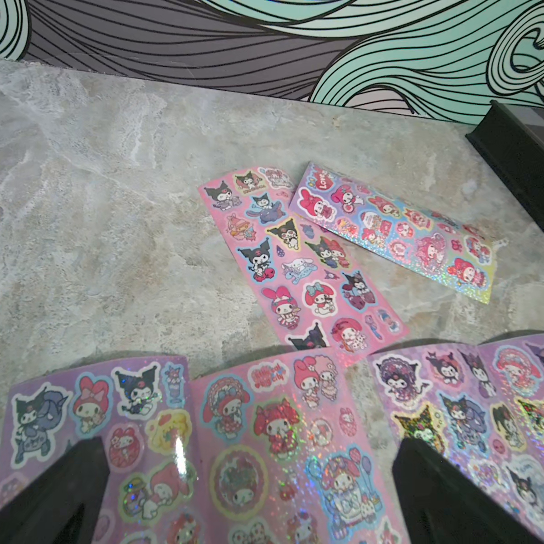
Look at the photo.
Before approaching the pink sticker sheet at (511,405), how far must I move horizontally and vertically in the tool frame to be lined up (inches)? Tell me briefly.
It's 6.5in right and 2.6in down.
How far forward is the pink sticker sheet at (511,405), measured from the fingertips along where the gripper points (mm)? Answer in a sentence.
The pink sticker sheet at (511,405) lies ahead of the gripper tips, along the gripper axis, by 75mm.
